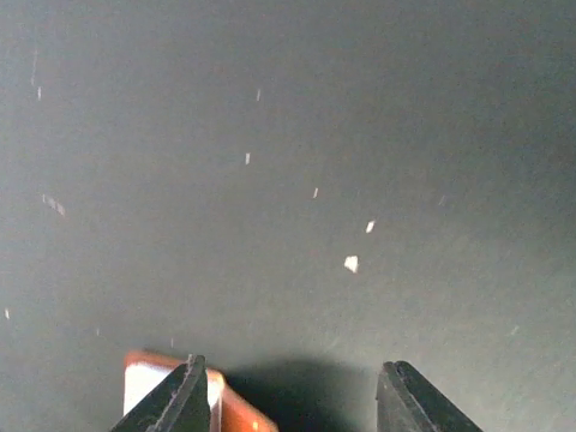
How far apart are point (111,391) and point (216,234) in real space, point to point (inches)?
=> The distance is about 6 inches.
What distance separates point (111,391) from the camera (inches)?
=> About 12 inches.
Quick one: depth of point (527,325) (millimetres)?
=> Close to 158 millimetres.
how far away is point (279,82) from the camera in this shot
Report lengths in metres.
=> Looks like 0.23 metres.
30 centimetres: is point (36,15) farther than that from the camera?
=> Yes
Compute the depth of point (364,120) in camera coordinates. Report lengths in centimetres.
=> 20 centimetres.
